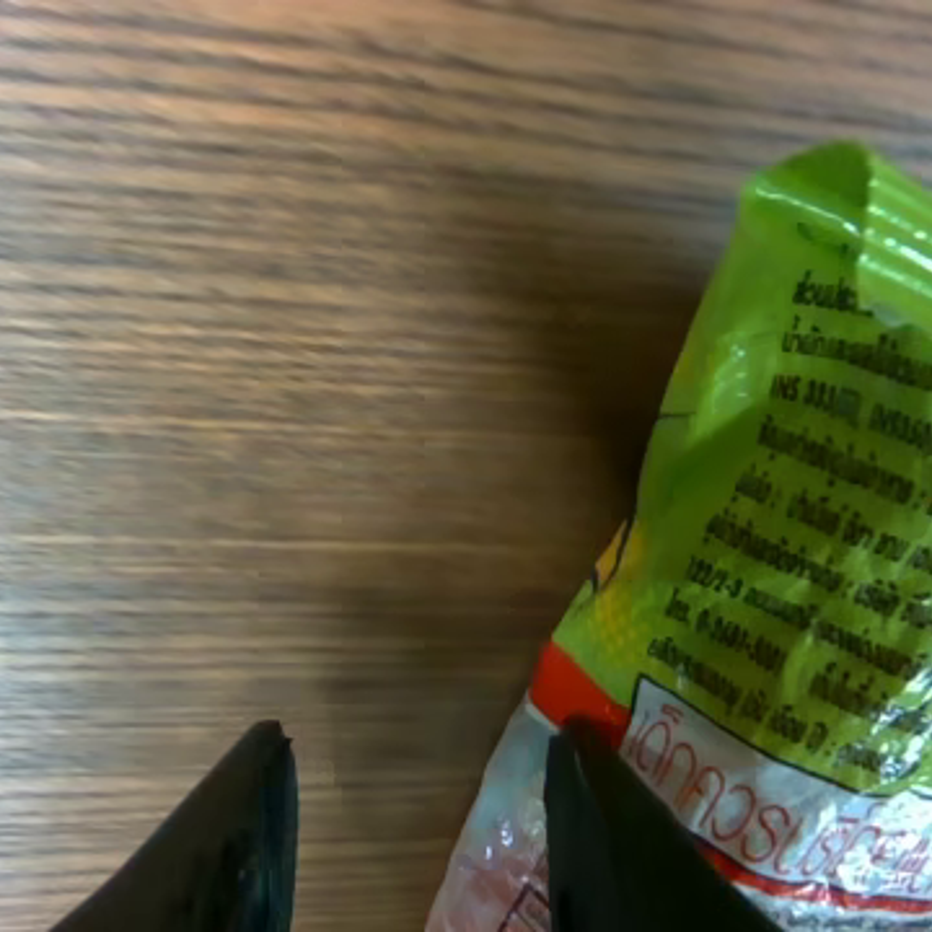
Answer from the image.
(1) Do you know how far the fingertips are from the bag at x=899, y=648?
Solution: Around 2.0 in.
